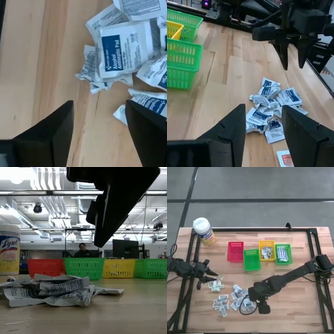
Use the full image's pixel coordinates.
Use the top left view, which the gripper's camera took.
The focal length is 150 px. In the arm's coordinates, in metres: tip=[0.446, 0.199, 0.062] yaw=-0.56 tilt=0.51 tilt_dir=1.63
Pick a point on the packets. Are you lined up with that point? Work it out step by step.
Packets: at (136, 46)
Going straight down, the gripper lands at: (116, 102)
Offset right in the image ≈ 0.023 m
Offset up in the image ≈ 0.059 m
Image right, in the arm's axes = (cos(yaw), sin(yaw)) = (cos(-0.56), sin(-0.56)) = (0.847, -0.531)
Image up, in the arm's axes = (-sin(yaw), cos(yaw)) = (0.531, 0.847)
Move = offset right * image right + offset up * image up = 0.023 * (0.847, -0.531) + 0.059 * (0.531, 0.847) = (0.051, 0.038) m
New position = tip + move = (0.446, 0.199) + (0.051, 0.038) = (0.497, 0.237) m
Distance to move = sqrt(0.051^2 + 0.038^2) = 0.064 m
Lined up (within 0.02 m)? 0.064 >= 0.02, so no
